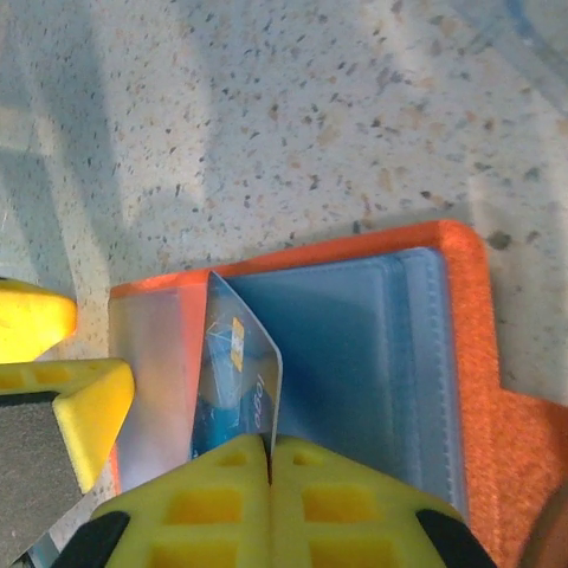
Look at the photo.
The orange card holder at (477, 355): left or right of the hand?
right
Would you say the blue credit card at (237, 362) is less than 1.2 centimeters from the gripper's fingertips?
no
